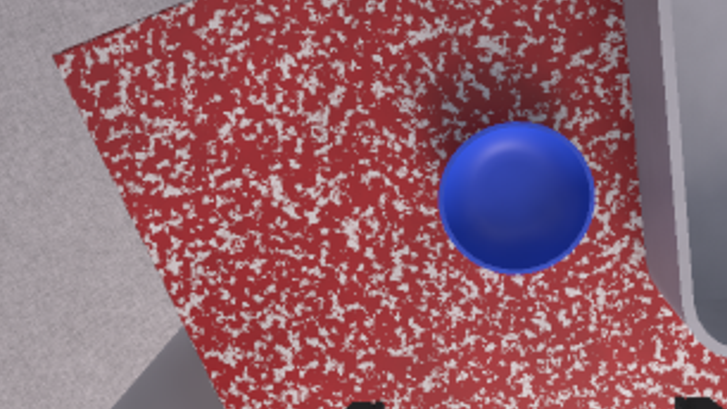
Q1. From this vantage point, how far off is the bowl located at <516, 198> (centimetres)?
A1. It's about 40.0 centimetres away.

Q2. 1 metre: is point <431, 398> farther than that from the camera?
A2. No

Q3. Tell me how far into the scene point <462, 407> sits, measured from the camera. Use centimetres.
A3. Roughly 44.6 centimetres.

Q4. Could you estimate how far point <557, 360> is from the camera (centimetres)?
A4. The camera is 42.9 centimetres from point <557, 360>.

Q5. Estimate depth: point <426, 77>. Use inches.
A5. 15.4 inches or so.

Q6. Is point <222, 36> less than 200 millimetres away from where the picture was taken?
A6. No

